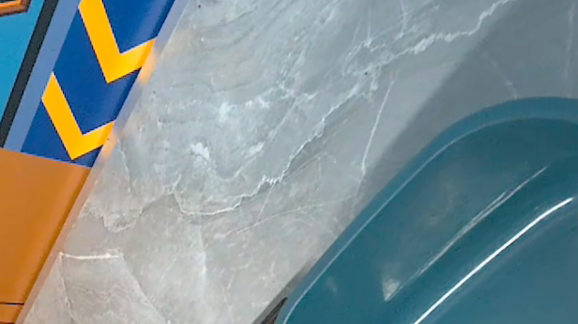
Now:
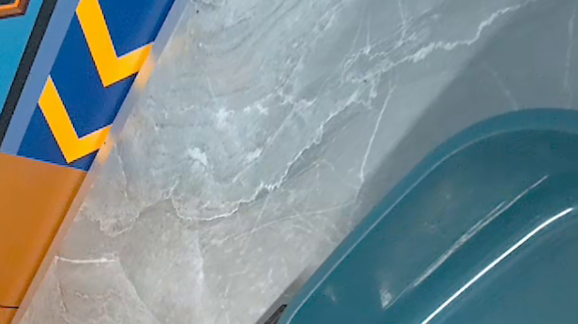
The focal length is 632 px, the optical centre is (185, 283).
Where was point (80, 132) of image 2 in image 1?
[83, 128]
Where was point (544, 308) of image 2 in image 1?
[545, 299]
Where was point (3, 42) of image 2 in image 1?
[6, 39]
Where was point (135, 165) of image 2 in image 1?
[138, 160]
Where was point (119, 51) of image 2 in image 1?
[122, 46]
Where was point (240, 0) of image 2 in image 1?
out of view
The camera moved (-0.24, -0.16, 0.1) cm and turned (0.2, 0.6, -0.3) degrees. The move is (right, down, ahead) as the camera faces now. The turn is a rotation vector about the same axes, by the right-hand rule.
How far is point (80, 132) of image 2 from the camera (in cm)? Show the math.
In image 1: (83, 128)
Lens distortion: small, but non-square pixels can throw off triangulation
Depth ≈ 57.1 cm
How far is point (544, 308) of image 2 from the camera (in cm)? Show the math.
In image 1: (545, 299)
Lens distortion: small
Without the rotation = (545, 299) rotated by (-0.2, -0.6, 0.3) degrees = (536, 303)
Parallax in x = 536 − 544 = -8 px, too small to triangulate
Depth ≈ 23.2 cm
